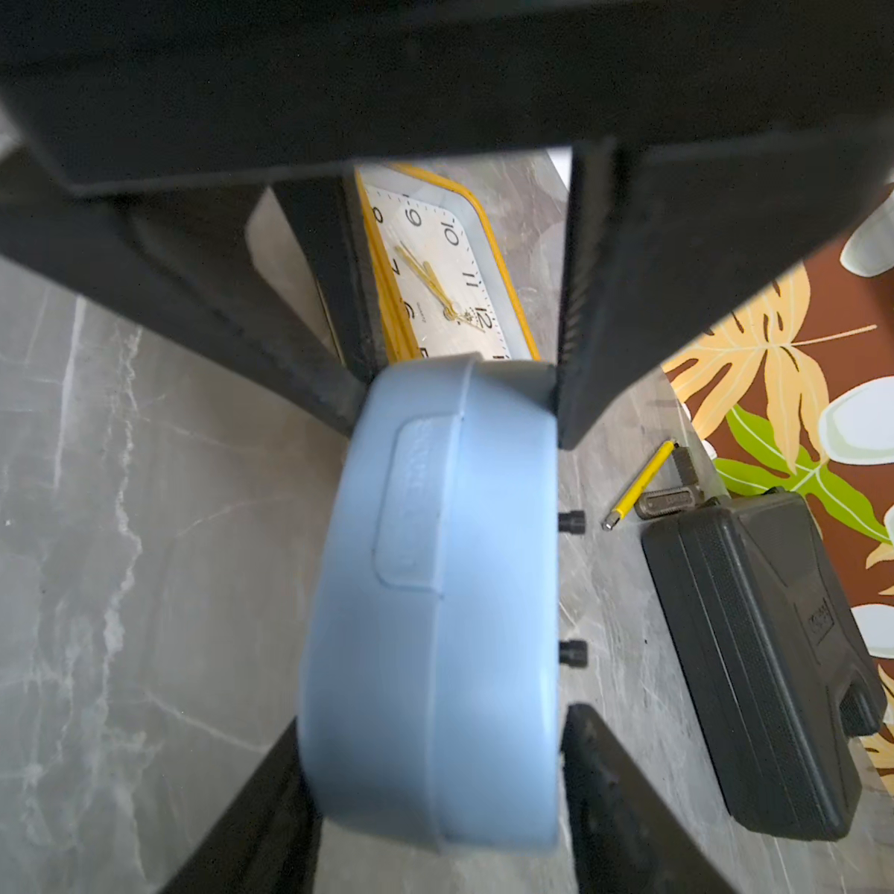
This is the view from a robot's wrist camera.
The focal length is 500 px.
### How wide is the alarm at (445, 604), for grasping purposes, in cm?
3.7 centimeters

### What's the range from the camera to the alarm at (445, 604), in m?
0.073 meters

